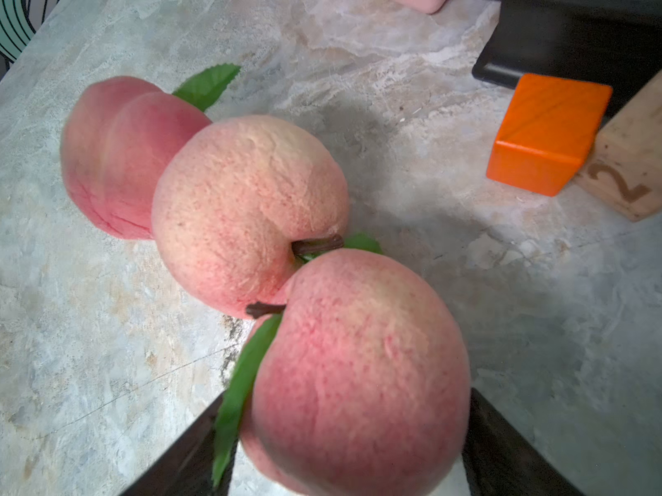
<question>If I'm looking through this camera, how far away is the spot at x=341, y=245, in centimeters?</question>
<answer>Approximately 10.8 cm.</answer>
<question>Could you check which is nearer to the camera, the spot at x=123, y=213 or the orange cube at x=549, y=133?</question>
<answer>The closer one is the orange cube at x=549, y=133.</answer>
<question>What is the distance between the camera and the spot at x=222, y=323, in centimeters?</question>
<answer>Somewhere near 16.4 cm.</answer>
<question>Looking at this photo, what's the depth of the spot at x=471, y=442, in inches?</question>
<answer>3.4 in or so.</answer>
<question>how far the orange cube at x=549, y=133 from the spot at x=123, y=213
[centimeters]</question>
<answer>approx 17.6 cm</answer>
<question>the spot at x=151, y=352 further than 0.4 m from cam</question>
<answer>No</answer>
